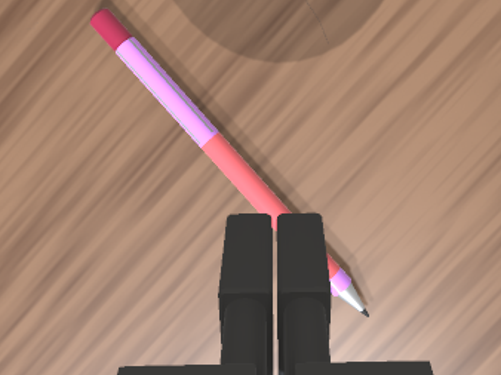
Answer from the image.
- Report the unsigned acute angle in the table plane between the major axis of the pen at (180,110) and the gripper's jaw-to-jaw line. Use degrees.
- 49 degrees
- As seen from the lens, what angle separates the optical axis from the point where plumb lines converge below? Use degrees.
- 10 degrees
